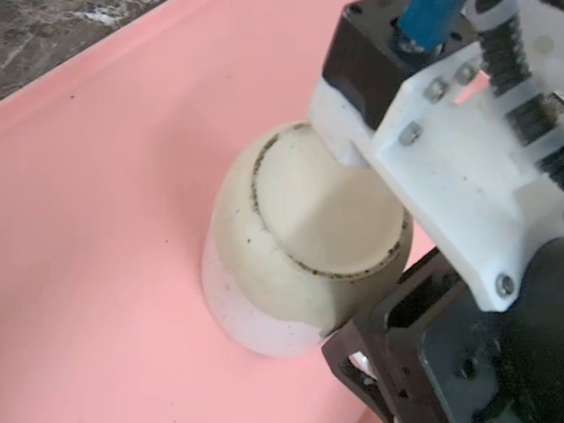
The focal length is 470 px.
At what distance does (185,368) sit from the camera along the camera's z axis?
24.2 cm

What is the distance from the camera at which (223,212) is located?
18.2cm

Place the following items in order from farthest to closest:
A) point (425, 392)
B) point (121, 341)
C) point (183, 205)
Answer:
point (183, 205), point (121, 341), point (425, 392)

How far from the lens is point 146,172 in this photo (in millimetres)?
279

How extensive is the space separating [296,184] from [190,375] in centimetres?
12.2

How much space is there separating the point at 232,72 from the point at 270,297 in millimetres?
194

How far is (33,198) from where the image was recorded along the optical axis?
25.7 centimetres

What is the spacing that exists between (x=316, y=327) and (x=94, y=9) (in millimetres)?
265

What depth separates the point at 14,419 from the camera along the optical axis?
0.705 feet

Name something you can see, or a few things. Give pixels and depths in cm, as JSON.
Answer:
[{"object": "pink tray", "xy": [40, 225], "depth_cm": 25.2}]

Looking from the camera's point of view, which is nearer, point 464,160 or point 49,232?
point 464,160

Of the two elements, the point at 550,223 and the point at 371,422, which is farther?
the point at 371,422

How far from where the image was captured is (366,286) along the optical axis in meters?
0.17

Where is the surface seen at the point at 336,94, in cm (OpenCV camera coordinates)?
(1.8, -3.6, 15.4)

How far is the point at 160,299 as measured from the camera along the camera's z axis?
9.94 inches

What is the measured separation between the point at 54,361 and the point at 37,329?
0.02 meters

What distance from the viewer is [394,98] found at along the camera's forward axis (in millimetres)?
138

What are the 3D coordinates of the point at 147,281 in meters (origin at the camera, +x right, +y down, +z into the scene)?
(-0.074, 0.035, 0.255)
